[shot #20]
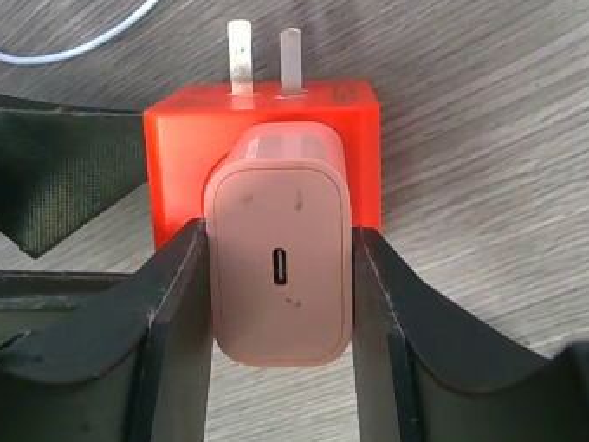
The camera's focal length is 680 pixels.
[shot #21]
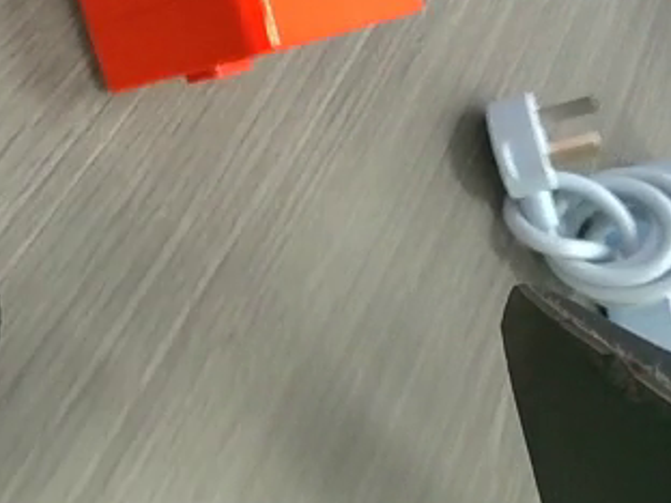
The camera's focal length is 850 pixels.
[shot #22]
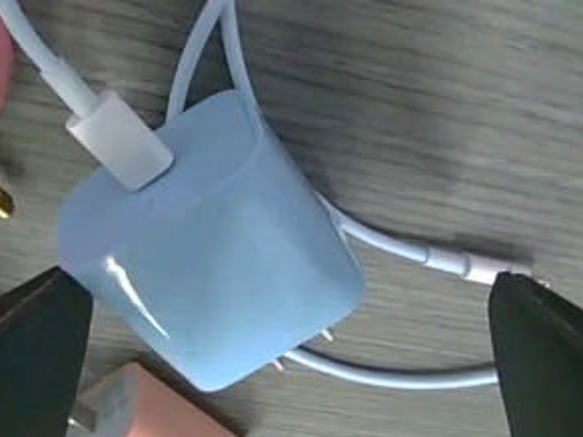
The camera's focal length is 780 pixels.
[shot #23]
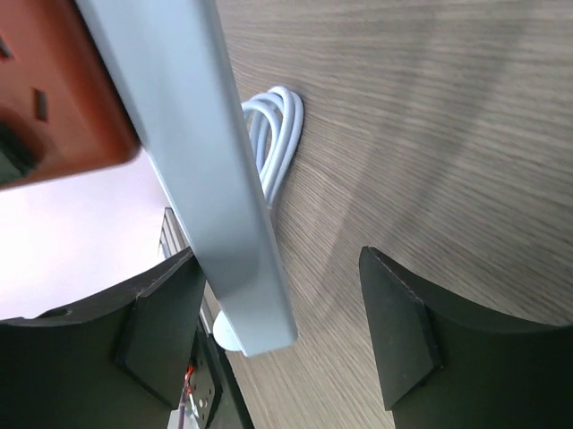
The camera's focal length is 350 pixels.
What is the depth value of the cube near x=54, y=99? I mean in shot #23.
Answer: 7.6 cm, roughly.
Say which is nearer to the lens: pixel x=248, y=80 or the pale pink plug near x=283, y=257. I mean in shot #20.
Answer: Should be the pale pink plug near x=283, y=257.
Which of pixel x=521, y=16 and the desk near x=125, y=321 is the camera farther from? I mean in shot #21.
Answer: pixel x=521, y=16
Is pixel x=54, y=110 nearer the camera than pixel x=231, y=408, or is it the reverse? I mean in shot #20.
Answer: Pixel x=54, y=110 is closer to the camera.
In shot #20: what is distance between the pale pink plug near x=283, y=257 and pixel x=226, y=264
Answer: About 1.1 cm, straight-line.
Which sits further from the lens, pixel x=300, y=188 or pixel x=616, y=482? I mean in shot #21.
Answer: pixel x=300, y=188
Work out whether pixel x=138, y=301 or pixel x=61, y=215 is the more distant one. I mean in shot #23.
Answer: Pixel x=61, y=215 is further away.
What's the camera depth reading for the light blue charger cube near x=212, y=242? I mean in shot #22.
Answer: 13.4 cm or so.
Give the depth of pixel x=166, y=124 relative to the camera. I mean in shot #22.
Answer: Somewhere near 14.5 cm.
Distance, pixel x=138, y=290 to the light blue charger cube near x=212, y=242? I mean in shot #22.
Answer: ~1.5 cm
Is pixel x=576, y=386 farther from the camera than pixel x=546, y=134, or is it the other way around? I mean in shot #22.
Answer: My answer is pixel x=546, y=134.
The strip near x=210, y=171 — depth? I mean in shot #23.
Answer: The camera is 9.8 cm from the strip near x=210, y=171.
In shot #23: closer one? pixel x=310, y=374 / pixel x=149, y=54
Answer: Pixel x=149, y=54 sits closer.
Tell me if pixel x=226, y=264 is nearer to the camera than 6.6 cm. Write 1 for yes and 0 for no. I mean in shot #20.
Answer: 0
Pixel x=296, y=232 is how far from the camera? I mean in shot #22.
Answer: Pixel x=296, y=232 sits about 13.7 cm away.
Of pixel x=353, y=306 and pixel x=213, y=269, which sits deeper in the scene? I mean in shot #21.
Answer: I think pixel x=353, y=306.
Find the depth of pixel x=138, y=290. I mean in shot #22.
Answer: It's roughly 13.5 cm from the lens.
